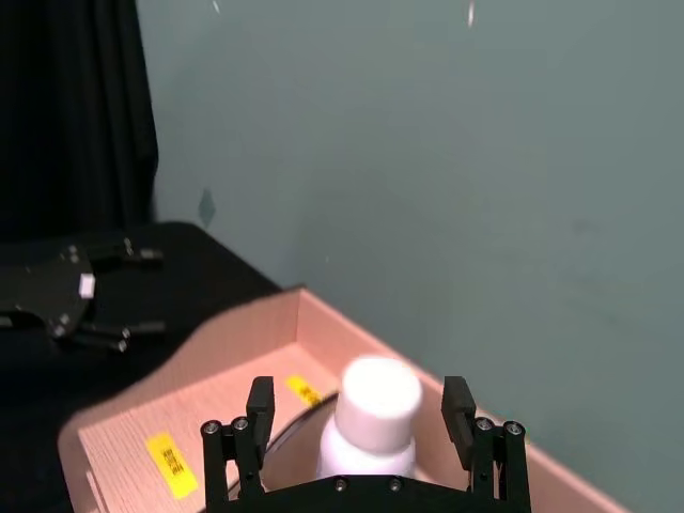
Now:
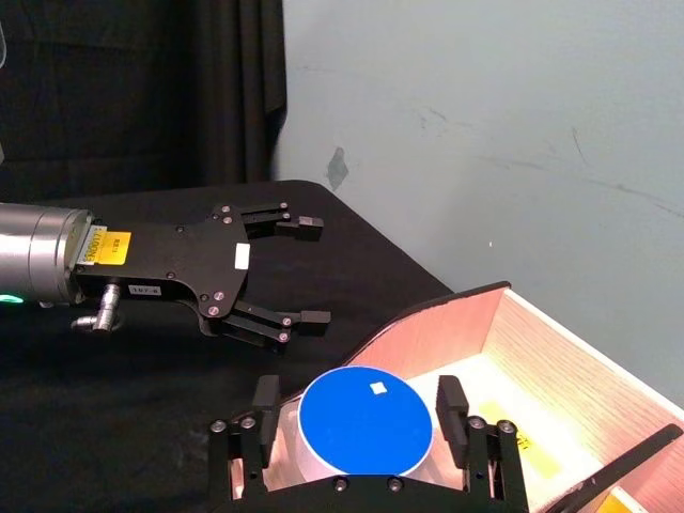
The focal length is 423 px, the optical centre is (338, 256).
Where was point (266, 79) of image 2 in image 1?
[135, 129]
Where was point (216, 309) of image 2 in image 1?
[62, 330]
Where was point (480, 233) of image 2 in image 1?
[318, 253]
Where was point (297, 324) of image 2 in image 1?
[136, 334]
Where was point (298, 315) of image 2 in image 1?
[137, 327]
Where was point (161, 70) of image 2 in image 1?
[22, 123]
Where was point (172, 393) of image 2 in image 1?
[35, 421]
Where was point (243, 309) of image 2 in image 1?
[87, 328]
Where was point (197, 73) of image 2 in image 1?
[62, 125]
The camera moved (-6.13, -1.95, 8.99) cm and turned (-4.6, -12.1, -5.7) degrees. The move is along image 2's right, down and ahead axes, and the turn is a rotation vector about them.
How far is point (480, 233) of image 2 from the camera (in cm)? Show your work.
Match in image 1: (318, 253)
Lens distortion: small
Without the rotation = (318, 253) rotated by (4.6, 12.1, 5.7) degrees = (410, 221)
Shift in x = 410 − 480 = -70 px
Pixels from centre = 410 − 338 = 72 px
Depth = (focal length × move right − pixels from centre × move ahead) ÷ shift = (423 × (-6.13) − 72 × 8.99) ÷ (-70) = (-2592.99 − 647.28) ÷ (-70) = -3240.27 ÷ (-70) = 46.3 cm
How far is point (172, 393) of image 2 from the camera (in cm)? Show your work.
Match in image 1: (35, 421)
Lens distortion: small
Without the rotation = (35, 421) rotated by (4.6, 12.1, 5.7) degrees = (148, 344)
Shift in y = 344 − 393 = -49 px
Pixels from centre = 344 − 256 = 88 px
Depth = (focal length × move down − pixels from centre × move ahead) ÷ shift = (423 × (-1.95) − 88 × 8.99) ÷ (-49) = (-824.85 − 791.12) ÷ (-49) = -1615.97 ÷ (-49) = 33.0 cm
